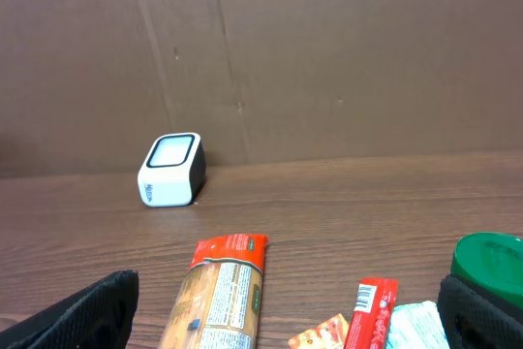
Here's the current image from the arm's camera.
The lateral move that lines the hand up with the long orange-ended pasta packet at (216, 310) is 7 cm to the left.
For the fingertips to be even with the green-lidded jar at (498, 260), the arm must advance 11 cm.
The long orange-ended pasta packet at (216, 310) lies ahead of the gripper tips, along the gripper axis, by 13 cm.
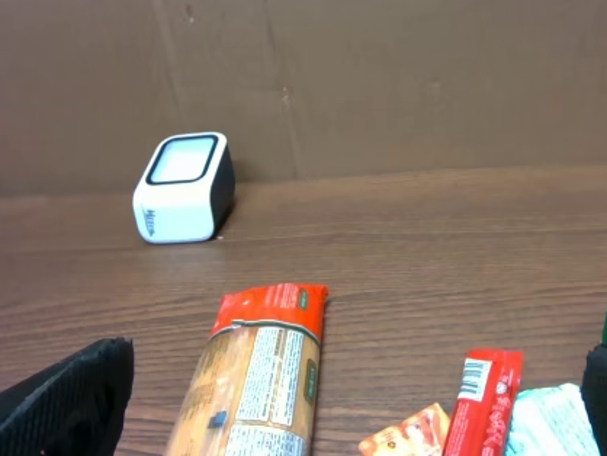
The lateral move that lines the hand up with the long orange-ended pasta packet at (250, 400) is 7 cm to the left.
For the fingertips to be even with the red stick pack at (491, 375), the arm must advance 13 cm.
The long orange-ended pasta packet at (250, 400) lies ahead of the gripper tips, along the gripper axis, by 13 cm.
